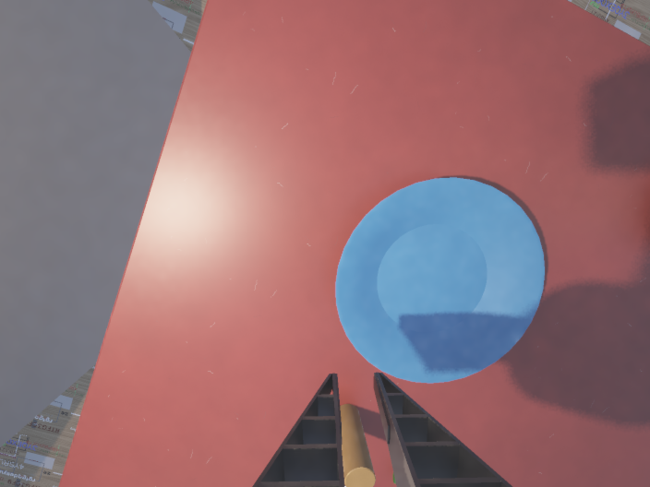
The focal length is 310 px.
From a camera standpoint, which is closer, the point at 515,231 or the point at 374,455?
the point at 515,231

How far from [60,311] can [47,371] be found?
0.544ft

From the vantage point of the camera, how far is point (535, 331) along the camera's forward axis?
28.6cm

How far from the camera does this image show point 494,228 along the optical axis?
0.251 metres

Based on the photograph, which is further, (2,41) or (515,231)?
(2,41)

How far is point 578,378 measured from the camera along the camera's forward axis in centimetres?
29.9

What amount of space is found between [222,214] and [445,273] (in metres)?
0.191

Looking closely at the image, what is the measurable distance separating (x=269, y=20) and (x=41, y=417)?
1513mm

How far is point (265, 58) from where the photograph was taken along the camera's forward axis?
0.740ft

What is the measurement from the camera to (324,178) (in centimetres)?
24.5

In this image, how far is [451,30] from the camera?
0.232 m

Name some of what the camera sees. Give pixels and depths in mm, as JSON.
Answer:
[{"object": "plate", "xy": [439, 279], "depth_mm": 264}, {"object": "cylinder", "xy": [355, 452], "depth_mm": 233}]

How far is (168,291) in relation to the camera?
9.92 inches

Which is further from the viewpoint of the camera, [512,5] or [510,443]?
[510,443]

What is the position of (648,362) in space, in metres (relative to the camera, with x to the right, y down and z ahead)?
(0.313, 0.116, 0.302)

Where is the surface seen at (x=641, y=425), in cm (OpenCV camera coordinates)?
(32.0, 18.5, 31.6)

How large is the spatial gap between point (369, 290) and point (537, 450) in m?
0.250

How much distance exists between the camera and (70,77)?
18.94 inches
